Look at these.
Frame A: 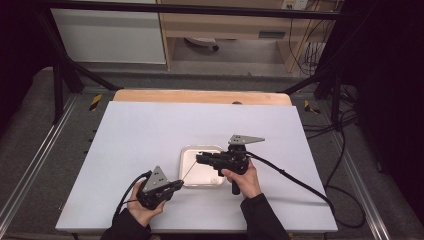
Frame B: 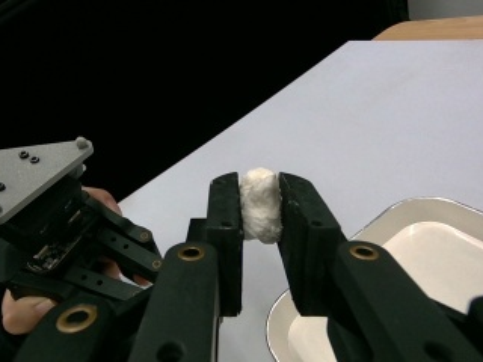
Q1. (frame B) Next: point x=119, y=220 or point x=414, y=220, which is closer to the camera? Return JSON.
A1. {"answer": "point x=119, y=220"}

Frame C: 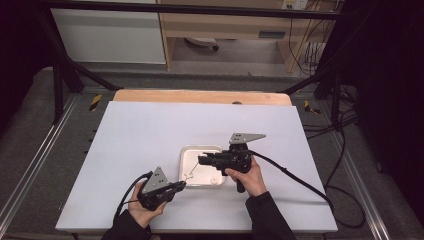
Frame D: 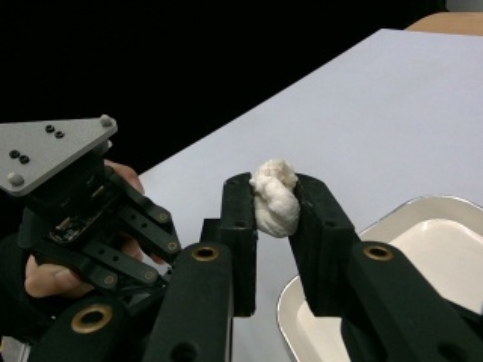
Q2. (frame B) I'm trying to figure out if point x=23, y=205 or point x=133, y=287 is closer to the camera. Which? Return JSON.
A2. {"answer": "point x=23, y=205"}

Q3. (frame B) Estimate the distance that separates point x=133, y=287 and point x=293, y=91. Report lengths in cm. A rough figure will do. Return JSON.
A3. {"answer_cm": 41}

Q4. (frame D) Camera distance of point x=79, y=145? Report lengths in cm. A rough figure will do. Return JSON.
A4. {"answer_cm": 16}

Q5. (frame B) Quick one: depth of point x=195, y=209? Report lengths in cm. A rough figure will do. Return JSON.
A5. {"answer_cm": 39}

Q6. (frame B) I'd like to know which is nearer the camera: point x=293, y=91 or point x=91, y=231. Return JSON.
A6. {"answer": "point x=91, y=231"}

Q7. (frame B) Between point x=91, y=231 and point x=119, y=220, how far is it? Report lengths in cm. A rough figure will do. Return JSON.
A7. {"answer_cm": 2}

